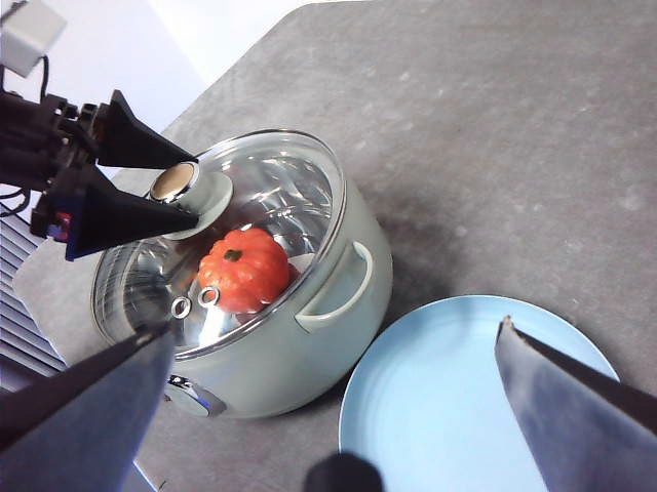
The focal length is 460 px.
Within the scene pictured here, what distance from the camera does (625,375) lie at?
32.4cm

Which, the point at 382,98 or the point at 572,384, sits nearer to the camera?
the point at 572,384

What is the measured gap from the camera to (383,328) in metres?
0.426

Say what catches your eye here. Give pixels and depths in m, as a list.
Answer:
- orange-red pumpkin (244, 269): 0.395 m
- plate (452, 400): 0.087 m

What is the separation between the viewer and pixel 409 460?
90mm

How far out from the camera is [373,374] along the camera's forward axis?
385 millimetres

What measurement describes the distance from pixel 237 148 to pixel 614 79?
404 millimetres

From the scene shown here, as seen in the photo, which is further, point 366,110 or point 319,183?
point 366,110

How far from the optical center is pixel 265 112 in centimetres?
76.4

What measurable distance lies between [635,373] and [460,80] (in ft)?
1.370

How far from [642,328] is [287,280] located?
27.9 centimetres

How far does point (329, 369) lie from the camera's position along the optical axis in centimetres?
36.9

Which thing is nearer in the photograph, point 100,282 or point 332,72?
point 100,282

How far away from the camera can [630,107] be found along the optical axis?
46.4 centimetres

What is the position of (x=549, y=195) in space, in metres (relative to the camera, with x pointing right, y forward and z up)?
(0.202, 0.441, 0.047)

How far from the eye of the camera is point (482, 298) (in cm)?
37.6

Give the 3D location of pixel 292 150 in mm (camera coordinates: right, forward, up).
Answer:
(-42, 434, 89)

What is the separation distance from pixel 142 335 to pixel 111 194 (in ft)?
0.838
